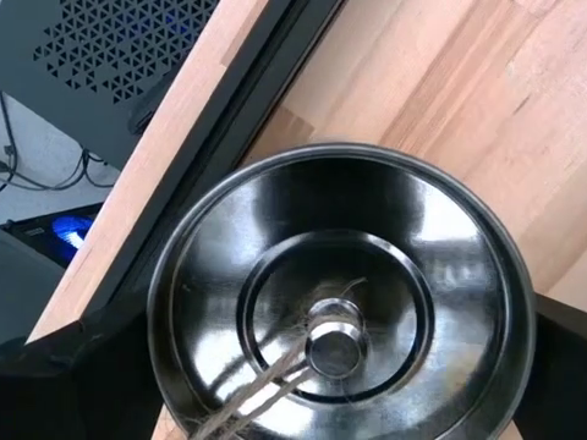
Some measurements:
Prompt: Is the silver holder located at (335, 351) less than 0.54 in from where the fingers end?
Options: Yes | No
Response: No

